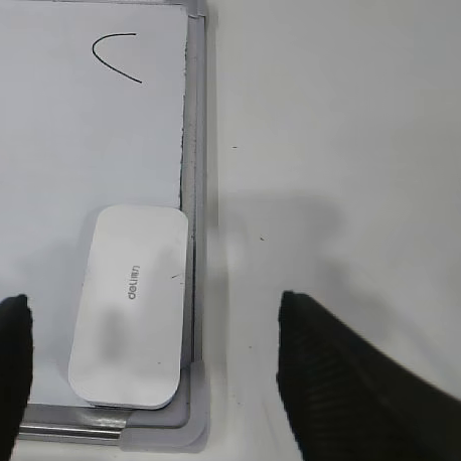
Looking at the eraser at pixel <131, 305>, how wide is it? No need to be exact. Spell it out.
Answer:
six centimetres
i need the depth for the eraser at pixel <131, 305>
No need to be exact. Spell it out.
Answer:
twenty-nine centimetres
